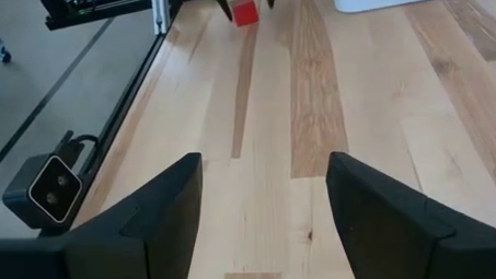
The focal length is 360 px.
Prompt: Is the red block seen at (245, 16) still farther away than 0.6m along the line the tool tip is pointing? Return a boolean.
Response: False

